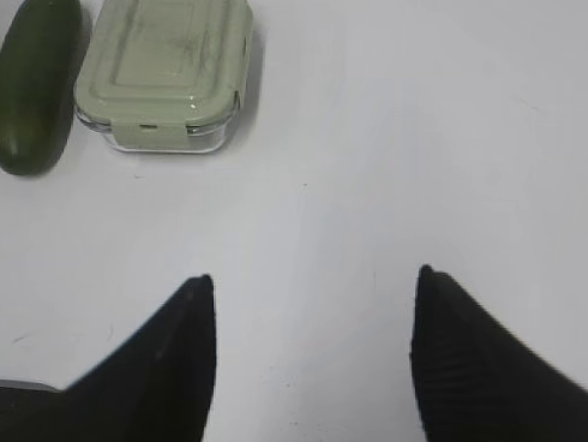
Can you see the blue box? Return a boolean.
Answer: false
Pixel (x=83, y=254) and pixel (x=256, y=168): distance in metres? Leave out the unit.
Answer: 0.123
